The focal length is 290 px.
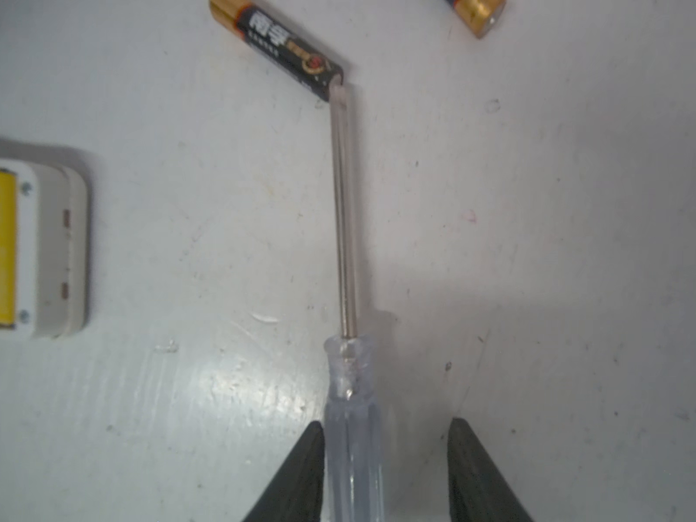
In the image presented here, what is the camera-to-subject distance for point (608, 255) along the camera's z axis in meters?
0.08

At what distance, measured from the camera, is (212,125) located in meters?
0.10

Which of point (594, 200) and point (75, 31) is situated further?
point (75, 31)

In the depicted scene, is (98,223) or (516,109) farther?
(98,223)

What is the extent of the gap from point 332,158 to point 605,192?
85mm

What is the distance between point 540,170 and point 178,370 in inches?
5.32

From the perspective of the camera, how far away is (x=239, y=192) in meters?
0.10

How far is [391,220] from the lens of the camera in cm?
9.4

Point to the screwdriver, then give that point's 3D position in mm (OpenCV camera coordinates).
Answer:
[345, 226], at (0, -10, 95)

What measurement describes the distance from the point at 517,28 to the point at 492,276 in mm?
72

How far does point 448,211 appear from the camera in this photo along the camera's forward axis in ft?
0.30

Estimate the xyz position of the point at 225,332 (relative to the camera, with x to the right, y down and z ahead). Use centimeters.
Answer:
(-4.1, 2.3, 10.3)

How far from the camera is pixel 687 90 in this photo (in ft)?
0.26

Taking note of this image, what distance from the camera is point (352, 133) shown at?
0.10m

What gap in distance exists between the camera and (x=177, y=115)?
0.11m

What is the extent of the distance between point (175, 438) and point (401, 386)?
0.266 ft

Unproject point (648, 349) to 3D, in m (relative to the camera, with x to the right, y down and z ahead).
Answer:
(0.092, 0.025, 0.078)

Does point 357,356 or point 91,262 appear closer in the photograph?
point 357,356
